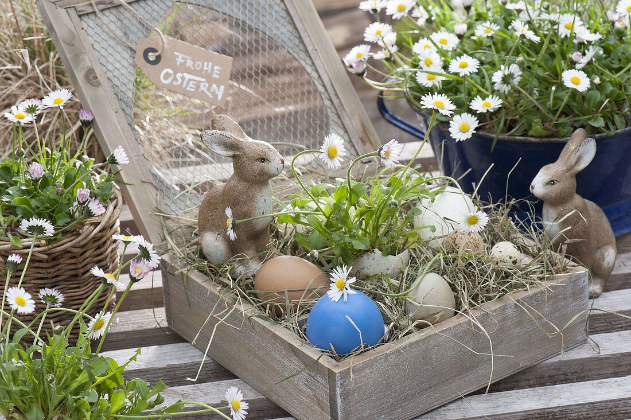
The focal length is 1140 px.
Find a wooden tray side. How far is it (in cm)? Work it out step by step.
Position in the image: (460, 365)
Edges: (331, 408), (587, 302)
Size in pixels = √((587 - 331)² + (408 - 302)²) = 277 px
Real size ≈ 19.0 cm
Depth = focal length · real size / size in pixels = 1140 · 19.0 / 277 = 78.2 cm
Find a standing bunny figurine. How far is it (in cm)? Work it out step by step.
Position in the image: (581, 210)
Edges: (563, 148), (599, 294)
Size in pixels = √((599 - 563)² + (294 - 148)²) = 150 px
Real size ≈ 11.3 cm
Depth = focal length · real size / size in pixels = 1140 · 11.3 / 150 = 85.9 cm
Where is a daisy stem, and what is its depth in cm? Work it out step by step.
Position in the image: (113, 315)
Edges: (94, 353), (131, 282)
Size in pixels = √((131 - 94)² + (353 - 282)²) = 80 px
Real size ≈ 5.0 cm
Depth = focal length · real size / size in pixels = 1140 · 5.0 / 80 = 71.2 cm
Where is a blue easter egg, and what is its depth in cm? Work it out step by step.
Position in the image: (340, 326)
Edges: (307, 327), (383, 319)
Size in pixels = √((383 - 307)² + (327 - 319)²) = 76 px
Real size ≈ 5.0 cm
Depth = focal length · real size / size in pixels = 1140 · 5.0 / 76 = 75.0 cm
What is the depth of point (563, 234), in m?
0.857
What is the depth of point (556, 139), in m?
0.895
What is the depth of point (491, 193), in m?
0.964
